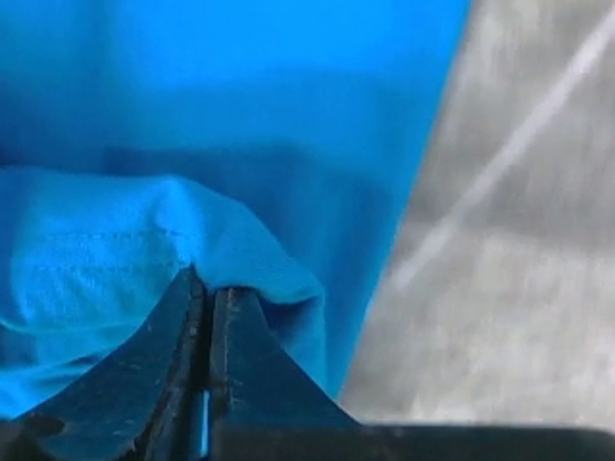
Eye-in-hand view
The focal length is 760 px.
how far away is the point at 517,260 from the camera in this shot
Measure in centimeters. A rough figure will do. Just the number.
19
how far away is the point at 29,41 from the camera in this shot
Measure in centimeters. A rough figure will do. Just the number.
16
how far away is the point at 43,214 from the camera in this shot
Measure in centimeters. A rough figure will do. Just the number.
15
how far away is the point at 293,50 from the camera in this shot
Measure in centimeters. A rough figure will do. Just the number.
16
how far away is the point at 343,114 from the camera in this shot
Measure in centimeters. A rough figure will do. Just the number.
17
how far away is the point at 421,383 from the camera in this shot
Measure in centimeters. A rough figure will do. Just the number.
21
